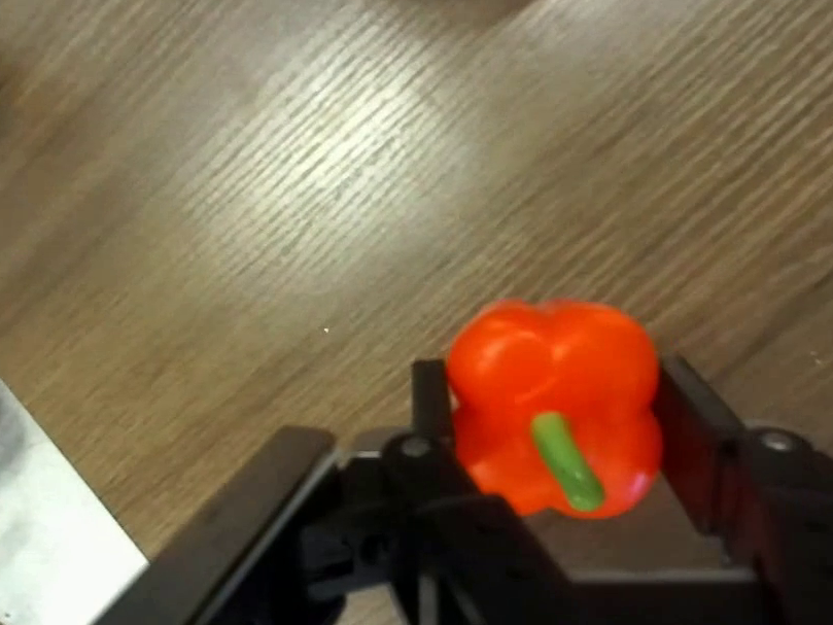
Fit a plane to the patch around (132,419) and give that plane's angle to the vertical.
90°
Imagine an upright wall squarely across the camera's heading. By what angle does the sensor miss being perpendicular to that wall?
13°
